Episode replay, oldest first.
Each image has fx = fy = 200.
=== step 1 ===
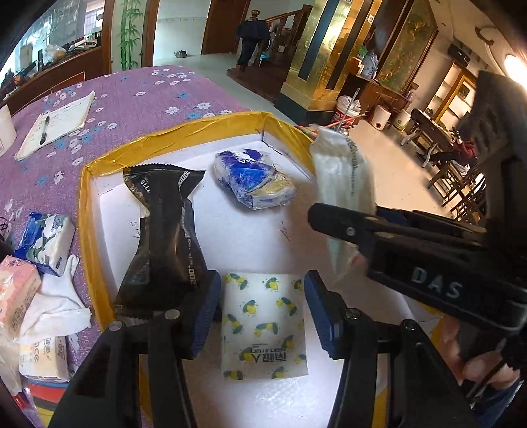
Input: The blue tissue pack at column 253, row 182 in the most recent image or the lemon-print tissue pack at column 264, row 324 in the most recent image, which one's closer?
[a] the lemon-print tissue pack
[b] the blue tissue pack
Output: [a]
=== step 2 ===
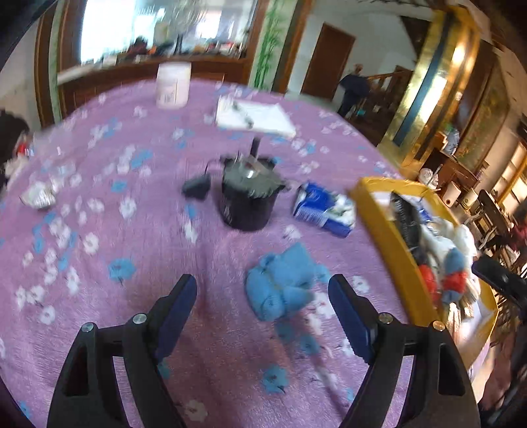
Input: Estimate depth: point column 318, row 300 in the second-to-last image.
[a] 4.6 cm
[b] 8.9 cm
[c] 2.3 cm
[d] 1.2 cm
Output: [b]
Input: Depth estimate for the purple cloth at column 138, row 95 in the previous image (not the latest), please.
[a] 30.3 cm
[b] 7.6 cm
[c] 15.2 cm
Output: [a]
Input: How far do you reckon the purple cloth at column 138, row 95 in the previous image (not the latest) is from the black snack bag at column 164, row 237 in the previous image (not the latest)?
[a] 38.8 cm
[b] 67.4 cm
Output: [a]
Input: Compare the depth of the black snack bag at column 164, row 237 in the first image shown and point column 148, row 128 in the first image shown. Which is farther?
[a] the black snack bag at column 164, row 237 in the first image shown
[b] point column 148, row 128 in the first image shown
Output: [b]
